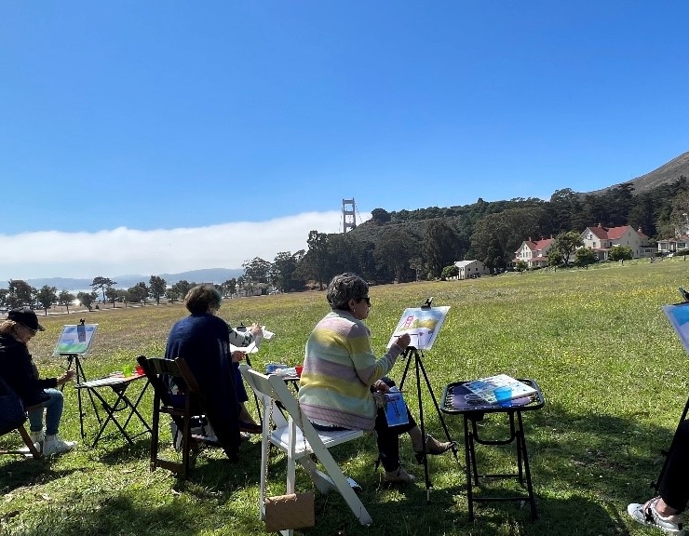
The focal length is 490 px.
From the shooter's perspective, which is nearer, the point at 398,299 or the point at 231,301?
the point at 398,299

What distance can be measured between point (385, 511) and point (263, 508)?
0.95 metres

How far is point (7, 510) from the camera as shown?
13.8 ft

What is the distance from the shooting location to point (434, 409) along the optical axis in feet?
21.4

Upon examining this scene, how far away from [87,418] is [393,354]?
5843 mm

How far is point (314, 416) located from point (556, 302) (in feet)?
59.3

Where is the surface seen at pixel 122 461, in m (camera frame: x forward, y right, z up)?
(5.31, -2.41, -2.10)

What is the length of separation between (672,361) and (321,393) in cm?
733

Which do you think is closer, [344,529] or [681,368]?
[344,529]

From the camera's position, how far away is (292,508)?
318 cm

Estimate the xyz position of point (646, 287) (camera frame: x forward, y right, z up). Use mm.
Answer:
(23156, 14309, -904)

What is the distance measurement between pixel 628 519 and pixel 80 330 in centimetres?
630

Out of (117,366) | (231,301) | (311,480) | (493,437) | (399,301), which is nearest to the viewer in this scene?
(311,480)

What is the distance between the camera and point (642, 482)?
4027 mm

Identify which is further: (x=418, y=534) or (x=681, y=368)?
(x=681, y=368)

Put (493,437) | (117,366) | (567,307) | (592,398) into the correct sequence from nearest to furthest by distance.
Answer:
(493,437), (592,398), (117,366), (567,307)

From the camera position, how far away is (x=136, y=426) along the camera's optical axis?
6637mm

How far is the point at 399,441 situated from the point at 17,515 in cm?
362

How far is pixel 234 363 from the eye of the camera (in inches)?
215

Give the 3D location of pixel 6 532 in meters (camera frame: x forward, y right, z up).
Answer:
(3.77, -2.60, -2.04)

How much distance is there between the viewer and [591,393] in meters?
6.74

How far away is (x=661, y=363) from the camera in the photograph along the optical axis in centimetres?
820

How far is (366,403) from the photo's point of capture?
147 inches
